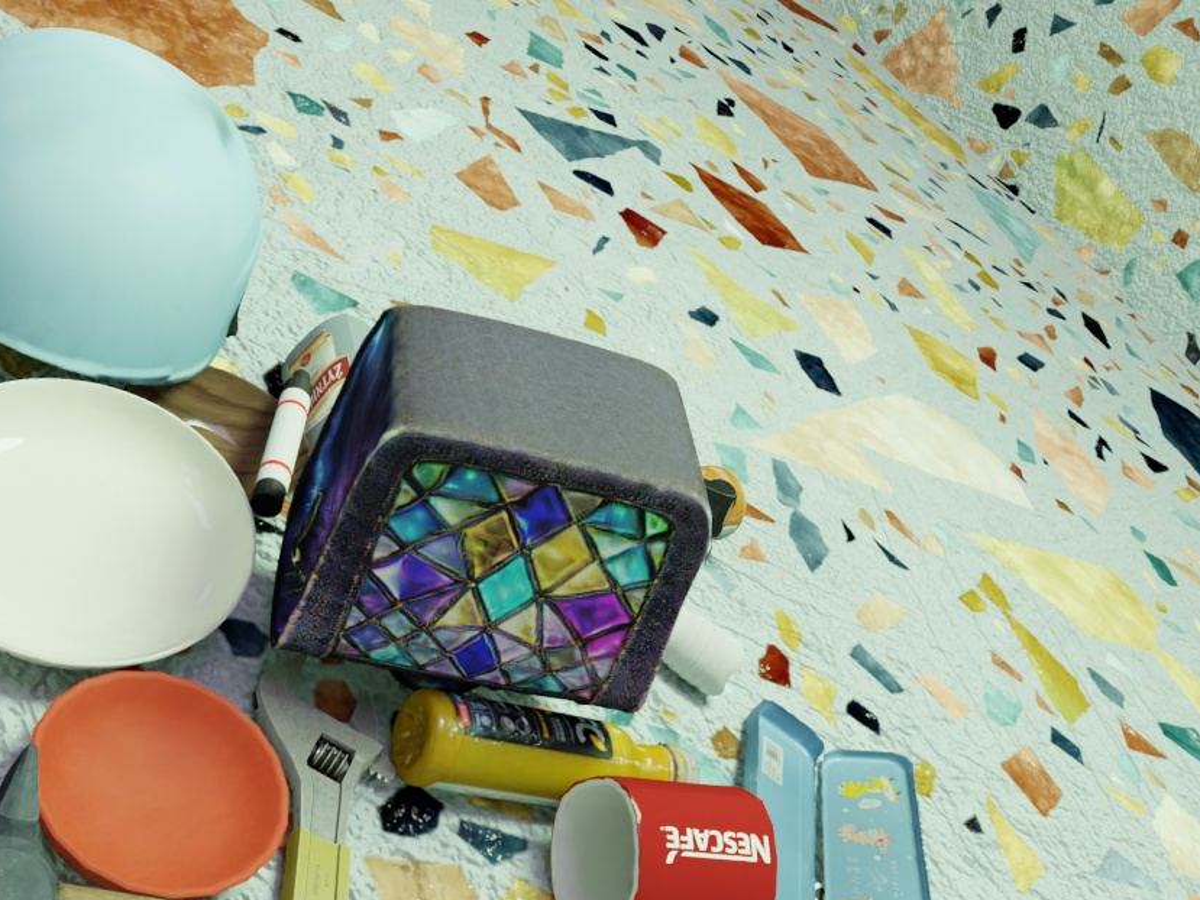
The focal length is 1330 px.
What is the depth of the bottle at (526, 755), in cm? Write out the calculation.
Edge pixels: (390, 732), (698, 778)
Actual size ≈ 17.8 cm
Apparent size = √((698 - 390)² + (778 - 732)²) = 311 px
Distance from the camera = focal length · actual size / apparent size = 1330 · 17.8 / 311 = 76.1 cm
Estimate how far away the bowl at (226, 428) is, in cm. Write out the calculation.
Edge pixels: (127, 387), (251, 500)
Actual size ≈ 10.2 cm
Apparent size = √((251 - 127)² + (500 - 387)²) = 168 px
Distance from the camera = focal length · actual size / apparent size = 1330 · 10.2 / 168 = 80.7 cm
